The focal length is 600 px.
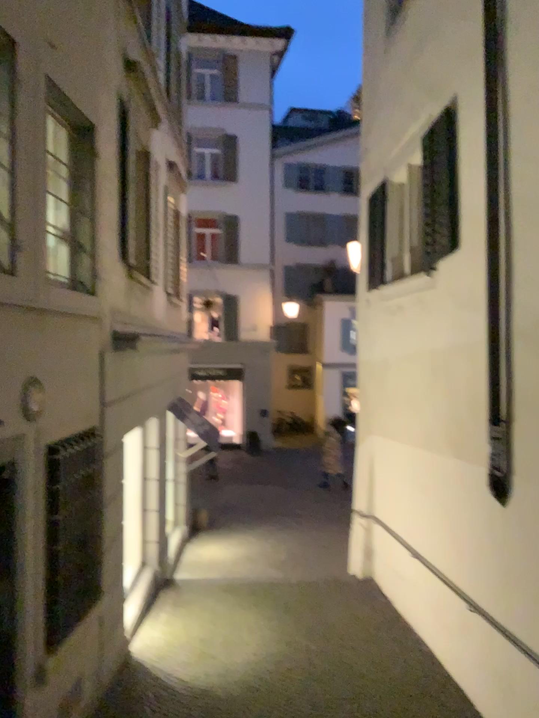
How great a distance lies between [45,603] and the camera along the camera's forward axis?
3777 millimetres

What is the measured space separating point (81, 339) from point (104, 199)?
1.29 m

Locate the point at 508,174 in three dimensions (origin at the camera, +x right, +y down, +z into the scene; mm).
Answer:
(1734, -1283, 4328)

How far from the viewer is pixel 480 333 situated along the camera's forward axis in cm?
484

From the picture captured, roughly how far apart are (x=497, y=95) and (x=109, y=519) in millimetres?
4403

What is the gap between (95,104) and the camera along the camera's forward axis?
4.73 m

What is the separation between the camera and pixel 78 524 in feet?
13.9

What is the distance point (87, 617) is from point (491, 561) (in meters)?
3.11

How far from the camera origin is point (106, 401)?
16.1 feet

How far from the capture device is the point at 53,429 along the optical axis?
3898 mm

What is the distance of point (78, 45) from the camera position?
4348 mm

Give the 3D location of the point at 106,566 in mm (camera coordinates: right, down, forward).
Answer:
(-1283, 1711, 4750)

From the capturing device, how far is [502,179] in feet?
14.4

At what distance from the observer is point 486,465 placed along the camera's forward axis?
15.2 feet

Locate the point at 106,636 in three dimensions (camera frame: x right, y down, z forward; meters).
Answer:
(-1.30, 2.29, 4.80)
